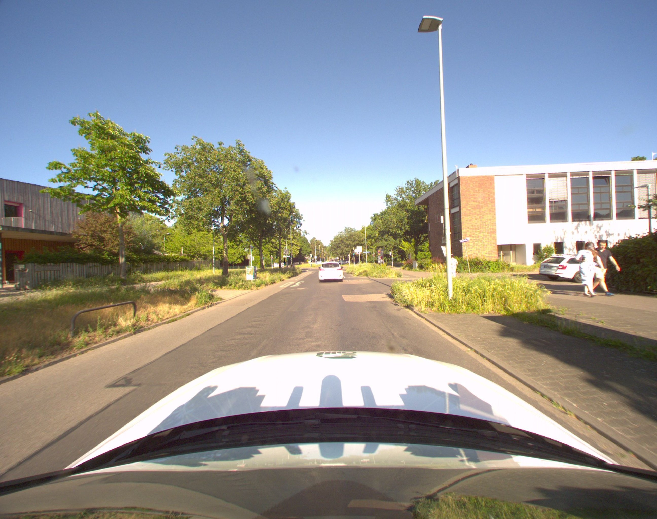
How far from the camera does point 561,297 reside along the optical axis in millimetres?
7293

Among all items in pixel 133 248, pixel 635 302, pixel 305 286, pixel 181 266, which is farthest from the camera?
pixel 181 266

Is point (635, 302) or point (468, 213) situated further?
point (468, 213)

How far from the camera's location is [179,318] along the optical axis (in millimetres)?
7318

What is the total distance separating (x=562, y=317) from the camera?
4864 mm

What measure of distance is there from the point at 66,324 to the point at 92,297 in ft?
14.5

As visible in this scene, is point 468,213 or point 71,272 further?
point 468,213

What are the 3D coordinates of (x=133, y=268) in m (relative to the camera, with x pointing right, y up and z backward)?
(-16.73, -0.84, -20.65)

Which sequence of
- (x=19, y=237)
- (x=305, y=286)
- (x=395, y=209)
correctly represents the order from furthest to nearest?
(x=395, y=209)
(x=19, y=237)
(x=305, y=286)

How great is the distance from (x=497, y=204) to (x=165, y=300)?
2858cm

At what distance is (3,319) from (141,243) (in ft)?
72.1

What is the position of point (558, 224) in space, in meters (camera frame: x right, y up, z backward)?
(22.92, 3.34, -24.96)

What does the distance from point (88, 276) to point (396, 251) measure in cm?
6617

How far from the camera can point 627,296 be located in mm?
7022

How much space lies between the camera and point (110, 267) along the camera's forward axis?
728 inches

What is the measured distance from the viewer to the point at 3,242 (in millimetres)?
15089

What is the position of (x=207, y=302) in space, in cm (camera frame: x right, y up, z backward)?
(-476, -167, -932)

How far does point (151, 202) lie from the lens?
32.0 feet

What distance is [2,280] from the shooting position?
17.3 meters

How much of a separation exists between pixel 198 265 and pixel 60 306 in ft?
80.5

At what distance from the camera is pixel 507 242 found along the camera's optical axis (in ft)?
81.9

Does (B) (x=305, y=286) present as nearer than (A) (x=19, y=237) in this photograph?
Yes

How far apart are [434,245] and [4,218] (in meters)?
39.2
